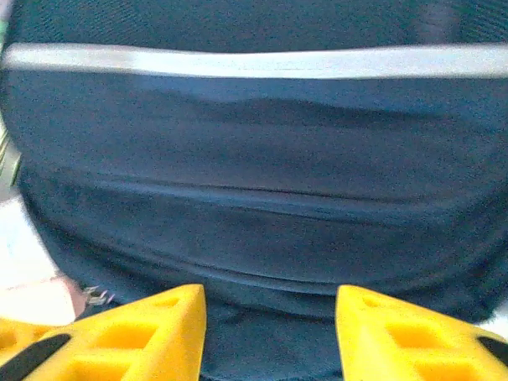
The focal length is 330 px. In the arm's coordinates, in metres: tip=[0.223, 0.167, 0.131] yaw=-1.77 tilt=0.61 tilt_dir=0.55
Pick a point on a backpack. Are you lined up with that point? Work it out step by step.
Backpack: at (277, 142)
Going straight down, the gripper lands at: (318, 261)
Gap right in the picture ≈ -0.017 m
Gap up in the picture ≈ 0.048 m
Picture right, in the arm's axes = (cos(yaw), sin(yaw)) = (cos(-1.77), sin(-1.77)) = (-0.198, -0.980)
Picture up, in the arm's axes = (-sin(yaw), cos(yaw)) = (0.980, -0.198)
Move = gap right × picture right + gap up × picture up = -0.017 × (-0.198, -0.980) + 0.048 × (0.980, -0.198) = (0.050, 0.007) m
Target = tip + move = (0.223, 0.167) + (0.050, 0.007) = (0.273, 0.174) m
Distance to move = √(0.050² + 0.007²) = 0.050 m
Lined up (within 0.02 m)? 0.050 ≥ 0.02, so no
